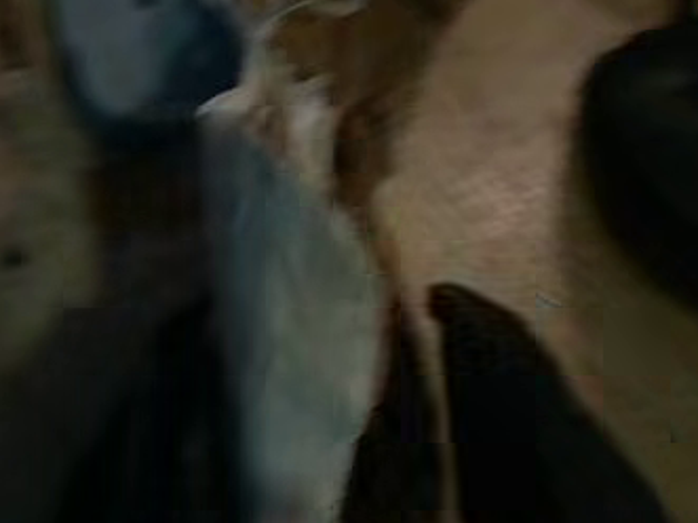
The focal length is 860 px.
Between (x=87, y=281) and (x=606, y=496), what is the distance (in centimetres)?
6.5

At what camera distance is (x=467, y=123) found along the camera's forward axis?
0.454ft

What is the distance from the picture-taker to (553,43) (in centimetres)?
15.1

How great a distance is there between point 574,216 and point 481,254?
0.019m

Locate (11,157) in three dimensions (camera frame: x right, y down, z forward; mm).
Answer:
(-43, -13, 107)

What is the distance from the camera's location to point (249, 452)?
85mm

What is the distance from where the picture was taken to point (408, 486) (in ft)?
0.317

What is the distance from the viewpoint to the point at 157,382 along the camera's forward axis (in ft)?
0.260

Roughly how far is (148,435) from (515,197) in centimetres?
8.0

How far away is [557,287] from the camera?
138 mm

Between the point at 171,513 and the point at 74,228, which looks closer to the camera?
the point at 171,513

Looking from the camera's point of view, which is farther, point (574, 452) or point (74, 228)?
point (74, 228)

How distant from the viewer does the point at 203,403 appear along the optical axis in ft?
0.275

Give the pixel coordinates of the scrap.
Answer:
(287,336)

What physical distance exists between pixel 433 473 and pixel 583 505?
20 mm

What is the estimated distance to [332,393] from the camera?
0.290ft

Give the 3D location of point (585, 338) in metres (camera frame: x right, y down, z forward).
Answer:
(0.036, 0.011, 0.137)
